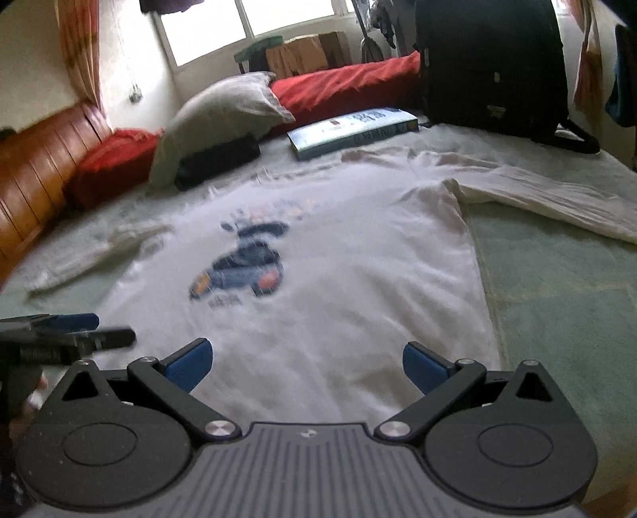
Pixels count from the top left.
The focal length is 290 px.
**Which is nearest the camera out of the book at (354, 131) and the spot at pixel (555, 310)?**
The spot at pixel (555, 310), by the look of it.

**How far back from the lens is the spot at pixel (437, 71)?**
About 19.5 inches from the camera.

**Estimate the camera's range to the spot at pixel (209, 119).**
It's about 26.9 inches away.

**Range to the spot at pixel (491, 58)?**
Its depth is about 15.2 inches.

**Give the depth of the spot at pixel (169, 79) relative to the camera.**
Its depth is about 81.3 inches.

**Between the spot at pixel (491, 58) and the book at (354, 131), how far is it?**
Close to 13.6 inches.

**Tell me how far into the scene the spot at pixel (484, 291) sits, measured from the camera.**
Depth: 7.7 inches.

